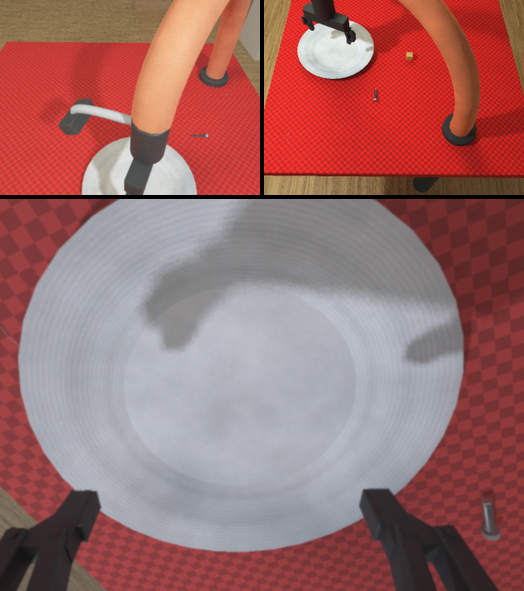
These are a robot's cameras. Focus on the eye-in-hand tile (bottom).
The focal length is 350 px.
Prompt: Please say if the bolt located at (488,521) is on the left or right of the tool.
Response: Right

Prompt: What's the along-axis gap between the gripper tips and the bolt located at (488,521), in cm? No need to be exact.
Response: About 6 centimeters

